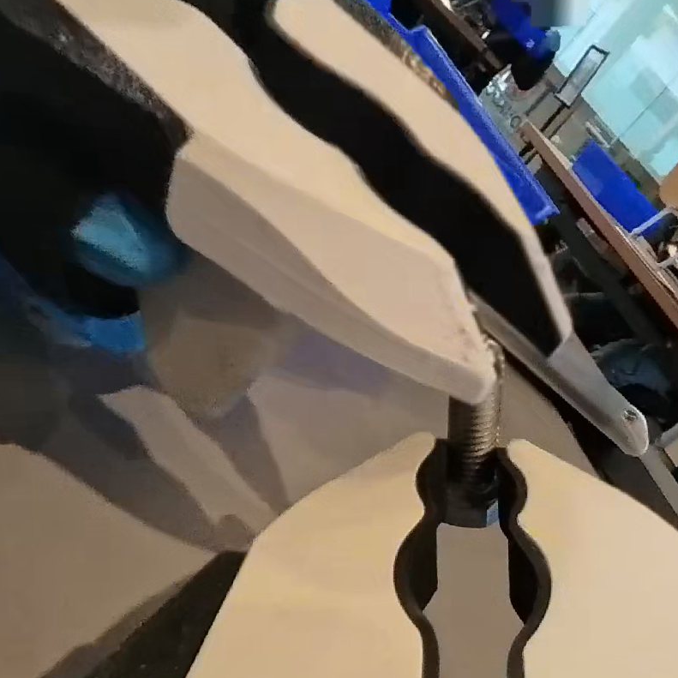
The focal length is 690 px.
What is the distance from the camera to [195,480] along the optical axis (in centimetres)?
21.6

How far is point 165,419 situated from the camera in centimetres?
22.9

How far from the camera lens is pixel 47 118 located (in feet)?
0.42

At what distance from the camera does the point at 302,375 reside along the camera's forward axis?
0.987 ft

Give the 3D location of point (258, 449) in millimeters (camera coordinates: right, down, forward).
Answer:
(-26, 41, 245)

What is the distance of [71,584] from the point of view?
166mm

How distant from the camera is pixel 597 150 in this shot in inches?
88.19

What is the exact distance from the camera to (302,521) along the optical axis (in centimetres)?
10.0

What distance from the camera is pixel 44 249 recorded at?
0.13 m

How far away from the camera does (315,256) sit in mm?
110
